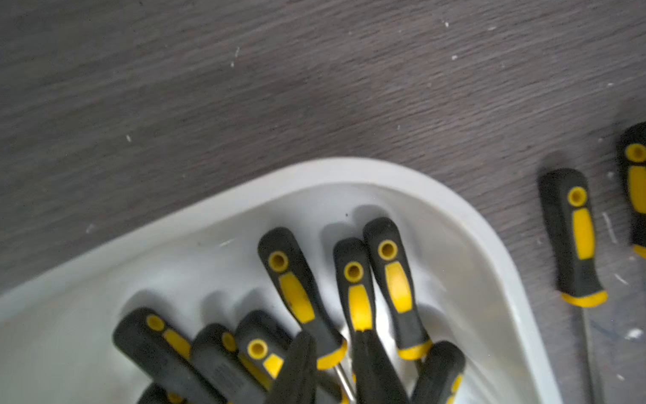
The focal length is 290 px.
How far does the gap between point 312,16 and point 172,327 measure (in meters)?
0.142

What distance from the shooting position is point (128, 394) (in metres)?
0.131

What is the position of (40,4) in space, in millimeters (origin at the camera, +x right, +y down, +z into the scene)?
(-118, -77, 118)

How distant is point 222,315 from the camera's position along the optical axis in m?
0.130

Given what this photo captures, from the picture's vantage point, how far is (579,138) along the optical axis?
131 mm

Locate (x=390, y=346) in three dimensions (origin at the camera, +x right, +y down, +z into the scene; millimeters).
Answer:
(31, 62, 133)

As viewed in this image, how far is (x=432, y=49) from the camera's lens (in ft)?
0.408

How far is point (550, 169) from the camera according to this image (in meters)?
0.133

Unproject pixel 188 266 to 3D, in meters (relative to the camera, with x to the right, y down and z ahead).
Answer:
(-0.058, 0.026, 0.126)

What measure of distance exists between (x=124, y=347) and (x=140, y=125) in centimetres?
8.7

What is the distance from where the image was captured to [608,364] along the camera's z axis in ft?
0.487

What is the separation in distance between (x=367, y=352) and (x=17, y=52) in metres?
0.176

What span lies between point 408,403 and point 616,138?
0.156 meters

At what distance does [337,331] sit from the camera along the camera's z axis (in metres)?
0.127

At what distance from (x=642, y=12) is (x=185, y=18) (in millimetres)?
209

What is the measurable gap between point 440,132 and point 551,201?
58 mm

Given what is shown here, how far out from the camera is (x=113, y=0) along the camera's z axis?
0.119 meters

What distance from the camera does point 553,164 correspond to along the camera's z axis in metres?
0.132
